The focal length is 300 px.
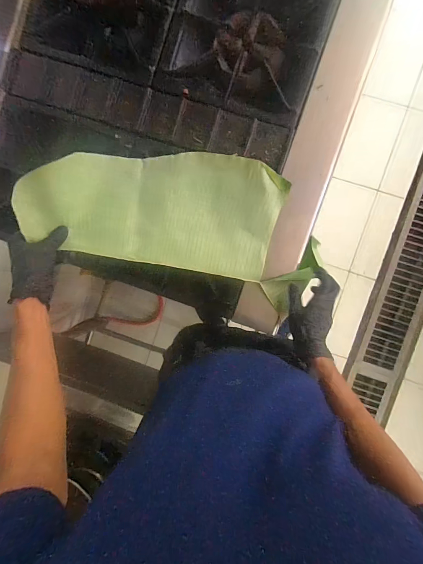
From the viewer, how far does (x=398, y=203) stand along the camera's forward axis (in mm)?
1392

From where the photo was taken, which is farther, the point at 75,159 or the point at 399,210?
the point at 399,210

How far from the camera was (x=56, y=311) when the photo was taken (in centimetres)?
133.9

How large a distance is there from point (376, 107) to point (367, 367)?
117.3cm

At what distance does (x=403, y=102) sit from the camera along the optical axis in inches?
54.72

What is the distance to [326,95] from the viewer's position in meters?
0.59

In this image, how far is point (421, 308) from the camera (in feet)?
4.61

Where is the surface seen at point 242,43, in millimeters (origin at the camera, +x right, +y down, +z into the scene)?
(62, -486, 607)

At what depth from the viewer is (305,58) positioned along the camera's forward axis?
585 mm

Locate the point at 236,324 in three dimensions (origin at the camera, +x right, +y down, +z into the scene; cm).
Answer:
(5.2, 8.9, 61.5)

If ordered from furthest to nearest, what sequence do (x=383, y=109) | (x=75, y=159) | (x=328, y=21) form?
(x=383, y=109), (x=328, y=21), (x=75, y=159)

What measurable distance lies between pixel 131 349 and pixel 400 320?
1.30m

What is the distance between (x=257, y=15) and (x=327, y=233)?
1109 millimetres

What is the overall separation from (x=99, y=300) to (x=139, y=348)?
0.31m

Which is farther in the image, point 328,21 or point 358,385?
point 358,385

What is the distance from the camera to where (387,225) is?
1398 mm

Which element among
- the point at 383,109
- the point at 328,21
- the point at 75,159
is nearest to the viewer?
the point at 75,159

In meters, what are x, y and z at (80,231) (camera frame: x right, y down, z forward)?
(-0.227, -0.088, 0.510)

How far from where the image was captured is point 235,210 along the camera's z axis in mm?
581

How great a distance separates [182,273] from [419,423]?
1467 millimetres

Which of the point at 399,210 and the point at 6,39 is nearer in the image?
the point at 6,39

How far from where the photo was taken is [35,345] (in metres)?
0.41

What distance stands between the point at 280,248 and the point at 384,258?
1.04 metres
